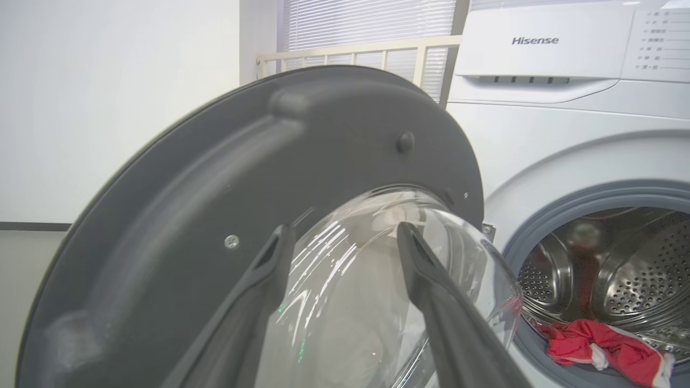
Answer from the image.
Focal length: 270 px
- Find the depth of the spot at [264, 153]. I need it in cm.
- The spot at [264, 153] appears at a camera distance of 12.9 centimeters.
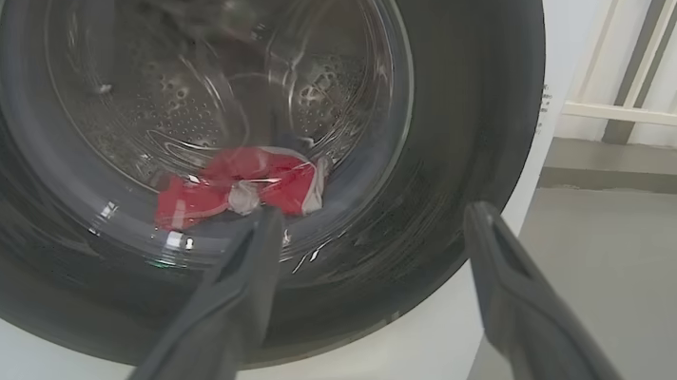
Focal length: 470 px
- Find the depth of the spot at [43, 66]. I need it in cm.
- The spot at [43, 66] appears at a camera distance of 35.5 centimeters.
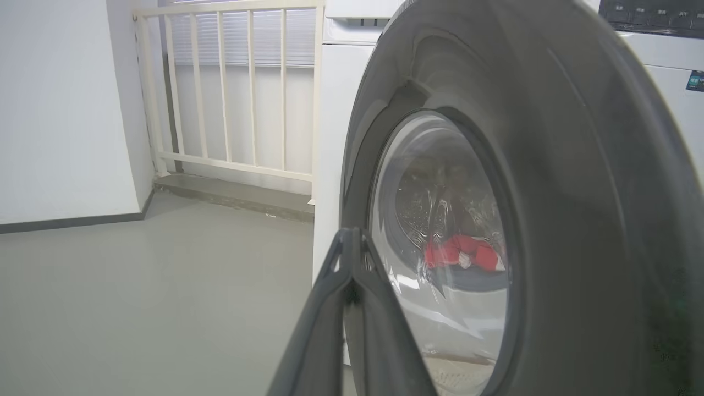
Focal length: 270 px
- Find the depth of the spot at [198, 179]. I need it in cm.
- The spot at [198, 179] appears at a camera distance of 151.9 centimeters.
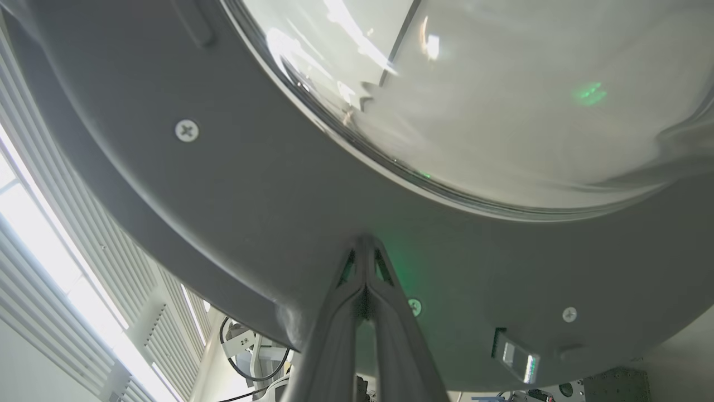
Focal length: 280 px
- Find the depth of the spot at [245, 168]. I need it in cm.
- The spot at [245, 168] appears at a camera distance of 10.7 centimeters.
